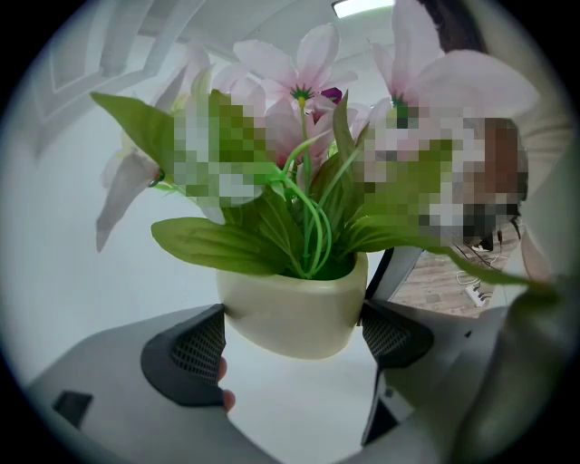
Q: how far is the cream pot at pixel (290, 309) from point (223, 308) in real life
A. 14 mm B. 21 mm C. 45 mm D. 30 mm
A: C.
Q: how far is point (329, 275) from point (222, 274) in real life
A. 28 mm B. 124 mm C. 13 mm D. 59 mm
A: D.
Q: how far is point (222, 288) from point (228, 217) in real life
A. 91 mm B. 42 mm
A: B.
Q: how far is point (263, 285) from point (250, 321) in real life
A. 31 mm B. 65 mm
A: A.
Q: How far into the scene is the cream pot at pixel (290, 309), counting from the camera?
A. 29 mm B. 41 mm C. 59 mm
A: C.
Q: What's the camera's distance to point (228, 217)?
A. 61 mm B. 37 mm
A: A.
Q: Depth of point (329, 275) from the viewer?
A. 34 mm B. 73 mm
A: B.
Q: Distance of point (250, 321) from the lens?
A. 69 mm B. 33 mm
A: A.
